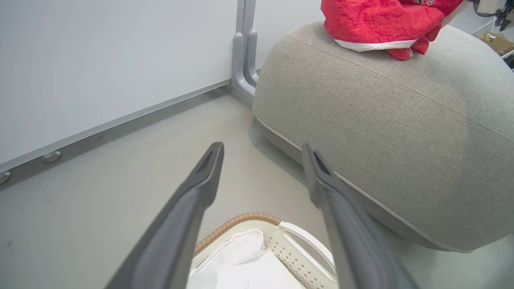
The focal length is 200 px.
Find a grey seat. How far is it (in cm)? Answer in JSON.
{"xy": [381, 132], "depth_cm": 32.8}
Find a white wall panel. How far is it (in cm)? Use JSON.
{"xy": [100, 60], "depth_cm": 38.9}
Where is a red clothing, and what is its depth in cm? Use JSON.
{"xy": [378, 20], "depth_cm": 31.4}
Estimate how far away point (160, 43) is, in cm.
46.1
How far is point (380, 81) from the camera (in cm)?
31.9
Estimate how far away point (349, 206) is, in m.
0.07
